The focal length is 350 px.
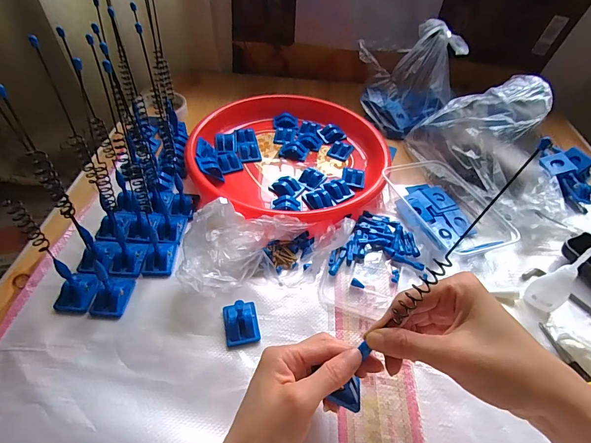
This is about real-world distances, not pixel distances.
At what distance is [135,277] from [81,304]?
58 millimetres

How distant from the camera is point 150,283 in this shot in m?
0.397

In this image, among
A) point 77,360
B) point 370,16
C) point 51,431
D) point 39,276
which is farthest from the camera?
point 370,16

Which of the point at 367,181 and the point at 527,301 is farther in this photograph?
the point at 367,181

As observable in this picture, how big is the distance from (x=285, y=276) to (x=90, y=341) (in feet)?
0.689

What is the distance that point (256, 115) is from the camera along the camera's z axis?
1.972 ft

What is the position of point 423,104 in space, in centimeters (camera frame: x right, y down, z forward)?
(21.9, -20.1, 60.5)

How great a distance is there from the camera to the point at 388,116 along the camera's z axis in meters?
0.633

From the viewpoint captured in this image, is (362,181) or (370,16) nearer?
(362,181)

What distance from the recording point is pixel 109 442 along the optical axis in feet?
0.935

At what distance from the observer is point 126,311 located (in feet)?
1.215

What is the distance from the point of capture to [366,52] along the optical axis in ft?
2.138

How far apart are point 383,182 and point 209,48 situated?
498 millimetres

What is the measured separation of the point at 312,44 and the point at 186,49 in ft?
0.867

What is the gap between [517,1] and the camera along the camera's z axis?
657 mm

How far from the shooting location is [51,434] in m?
0.285

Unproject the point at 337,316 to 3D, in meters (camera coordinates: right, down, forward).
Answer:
(0.046, 0.103, 0.383)

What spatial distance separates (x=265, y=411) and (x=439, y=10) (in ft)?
2.491

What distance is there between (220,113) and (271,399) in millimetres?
451

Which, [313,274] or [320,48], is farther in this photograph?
[320,48]

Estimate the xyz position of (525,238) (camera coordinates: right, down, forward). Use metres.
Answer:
(0.306, 0.022, 0.469)

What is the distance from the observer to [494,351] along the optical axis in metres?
0.215

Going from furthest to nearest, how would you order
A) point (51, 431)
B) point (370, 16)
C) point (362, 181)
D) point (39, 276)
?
point (370, 16)
point (362, 181)
point (39, 276)
point (51, 431)
